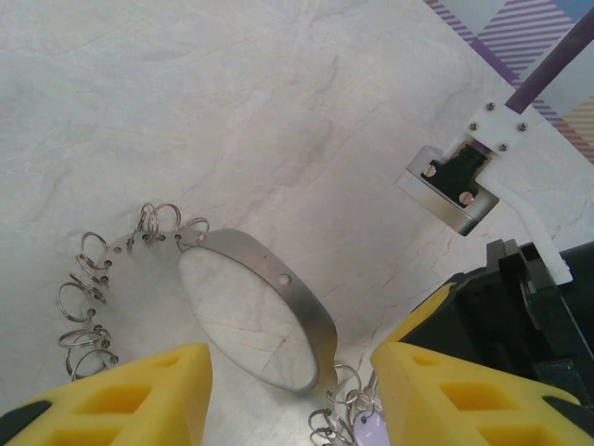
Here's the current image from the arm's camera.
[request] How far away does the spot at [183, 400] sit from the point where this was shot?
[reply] 7.2 cm
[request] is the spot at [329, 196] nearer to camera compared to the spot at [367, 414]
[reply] nope
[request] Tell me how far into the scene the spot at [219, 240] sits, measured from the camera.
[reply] 24.4 cm
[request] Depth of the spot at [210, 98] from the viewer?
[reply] 29.9 cm
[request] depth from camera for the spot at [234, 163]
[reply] 27.7 cm
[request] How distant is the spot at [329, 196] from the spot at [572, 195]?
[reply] 32.1 cm
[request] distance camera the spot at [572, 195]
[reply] 41.9 cm
